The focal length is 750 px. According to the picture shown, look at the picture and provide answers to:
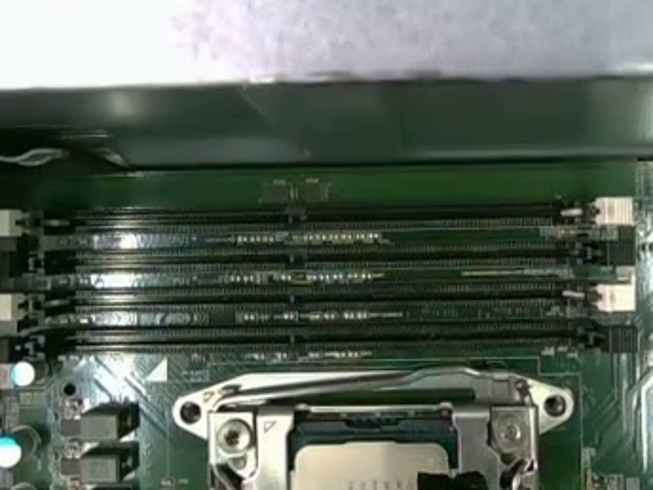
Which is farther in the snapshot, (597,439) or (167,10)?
(597,439)

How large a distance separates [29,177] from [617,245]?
5.96 inches

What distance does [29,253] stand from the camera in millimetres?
194

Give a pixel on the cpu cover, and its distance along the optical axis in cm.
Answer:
(374, 403), 19.3 cm

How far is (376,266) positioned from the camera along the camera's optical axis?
0.635 feet

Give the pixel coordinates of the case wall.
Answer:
[410,31]

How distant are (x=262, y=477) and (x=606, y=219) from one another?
4.17 inches

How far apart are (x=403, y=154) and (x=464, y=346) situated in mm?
52

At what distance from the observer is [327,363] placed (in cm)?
19.6

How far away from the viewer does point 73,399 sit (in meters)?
0.204

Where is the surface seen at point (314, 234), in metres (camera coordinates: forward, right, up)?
(0.196, -0.003, 0.003)

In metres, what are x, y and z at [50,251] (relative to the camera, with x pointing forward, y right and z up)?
(0.199, -0.069, -0.001)

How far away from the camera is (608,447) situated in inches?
7.46

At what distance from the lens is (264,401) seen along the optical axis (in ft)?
0.641

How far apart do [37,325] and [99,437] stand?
3.3 cm

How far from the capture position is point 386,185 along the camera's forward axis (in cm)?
19.4

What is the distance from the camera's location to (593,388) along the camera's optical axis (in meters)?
0.190

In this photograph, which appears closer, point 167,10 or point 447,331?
point 167,10
